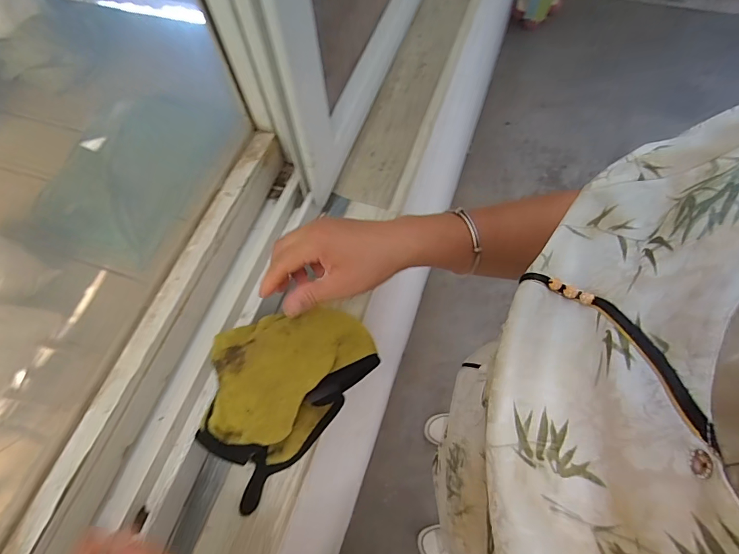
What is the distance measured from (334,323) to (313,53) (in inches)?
9.87

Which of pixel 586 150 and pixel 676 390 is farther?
pixel 586 150

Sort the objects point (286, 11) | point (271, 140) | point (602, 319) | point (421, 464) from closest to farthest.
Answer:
point (602, 319) → point (286, 11) → point (271, 140) → point (421, 464)

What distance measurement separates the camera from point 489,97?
1671 millimetres

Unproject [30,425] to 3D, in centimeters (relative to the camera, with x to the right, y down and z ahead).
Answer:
(-177.2, 77.8, 213.7)

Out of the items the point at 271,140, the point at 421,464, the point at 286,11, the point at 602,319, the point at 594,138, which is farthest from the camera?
the point at 594,138

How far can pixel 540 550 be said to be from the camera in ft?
0.683

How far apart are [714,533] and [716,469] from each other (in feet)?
0.083

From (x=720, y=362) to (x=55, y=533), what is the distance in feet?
1.484

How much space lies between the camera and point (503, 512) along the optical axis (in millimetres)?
223

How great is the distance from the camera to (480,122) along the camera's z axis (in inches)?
66.75

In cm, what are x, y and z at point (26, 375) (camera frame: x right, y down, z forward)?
(-181.2, 52.0, 215.5)

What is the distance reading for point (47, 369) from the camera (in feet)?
7.192

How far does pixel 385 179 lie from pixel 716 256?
1.302 ft

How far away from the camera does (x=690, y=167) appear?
256 millimetres

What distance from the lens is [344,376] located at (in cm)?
41.4

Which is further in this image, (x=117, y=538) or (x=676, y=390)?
(x=117, y=538)

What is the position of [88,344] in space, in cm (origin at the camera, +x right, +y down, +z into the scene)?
(-161.1, 38.7, 233.9)

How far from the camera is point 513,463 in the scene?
0.234m

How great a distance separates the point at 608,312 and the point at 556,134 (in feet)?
5.926

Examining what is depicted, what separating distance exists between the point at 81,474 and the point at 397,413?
103.2 cm

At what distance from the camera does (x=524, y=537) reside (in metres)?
0.212

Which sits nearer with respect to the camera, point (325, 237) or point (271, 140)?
point (325, 237)
